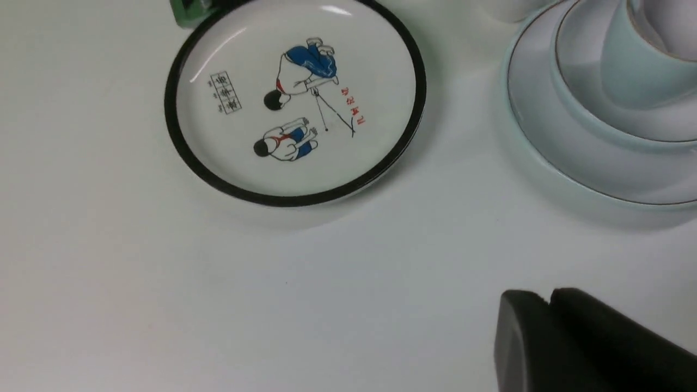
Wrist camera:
i need the depth for the spot at (608, 91)
[inches] -> Approximately 13.8 inches
how much deeper in the frame is the spot at (62, 128) than the spot at (233, 319)
[inches] -> Approximately 2.3 inches
What's the distance between the spot at (503, 174) and the spot at (42, 231) in inches? -> Approximately 12.9 inches
Estimate the camera's range to the spot at (42, 231). [inches] -> Approximately 13.7 inches
Does the spot at (503, 174) lie beyond 10 inches of the camera? -> Yep
